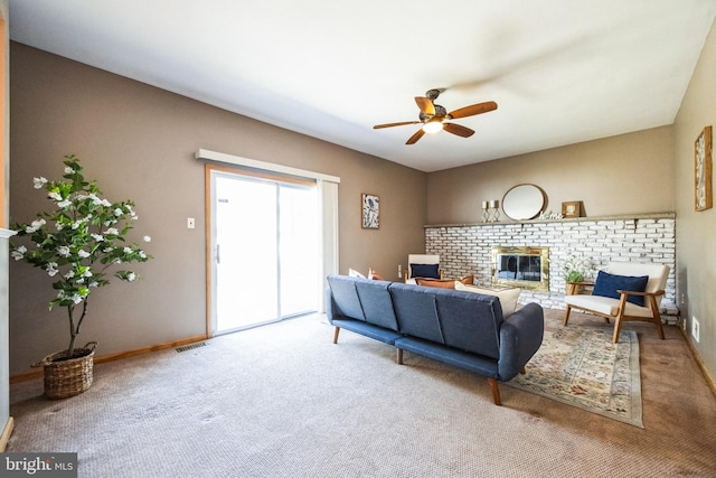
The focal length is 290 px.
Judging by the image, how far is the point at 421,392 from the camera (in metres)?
2.21

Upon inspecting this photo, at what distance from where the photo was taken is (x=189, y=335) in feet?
10.7

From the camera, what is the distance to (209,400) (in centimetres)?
213

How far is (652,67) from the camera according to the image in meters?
2.68

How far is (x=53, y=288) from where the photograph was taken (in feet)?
7.74

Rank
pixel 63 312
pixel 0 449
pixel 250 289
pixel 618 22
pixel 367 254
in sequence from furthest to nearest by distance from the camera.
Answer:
pixel 367 254 > pixel 250 289 > pixel 63 312 > pixel 618 22 > pixel 0 449

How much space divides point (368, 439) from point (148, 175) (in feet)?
10.2

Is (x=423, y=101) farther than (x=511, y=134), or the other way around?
(x=511, y=134)

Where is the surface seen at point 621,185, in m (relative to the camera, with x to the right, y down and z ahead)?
(3.99, -0.81, 4.45)

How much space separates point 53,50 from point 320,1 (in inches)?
93.8

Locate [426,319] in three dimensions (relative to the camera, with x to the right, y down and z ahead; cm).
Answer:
(56, 65, 237)

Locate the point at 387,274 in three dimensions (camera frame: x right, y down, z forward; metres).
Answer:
(0.58, 0.70, 5.70)

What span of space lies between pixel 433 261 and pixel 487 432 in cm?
392

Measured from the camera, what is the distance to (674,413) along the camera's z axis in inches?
74.0

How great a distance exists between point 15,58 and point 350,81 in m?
2.74

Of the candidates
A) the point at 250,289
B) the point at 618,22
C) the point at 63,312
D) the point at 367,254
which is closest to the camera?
the point at 618,22

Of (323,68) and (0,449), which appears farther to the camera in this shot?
(323,68)

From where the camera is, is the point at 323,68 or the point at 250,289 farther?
the point at 250,289

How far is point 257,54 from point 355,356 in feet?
9.42

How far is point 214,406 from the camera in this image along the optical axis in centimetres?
204

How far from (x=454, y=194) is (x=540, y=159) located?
1666 millimetres

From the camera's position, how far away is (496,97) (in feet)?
10.6

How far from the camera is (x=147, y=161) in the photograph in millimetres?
2973
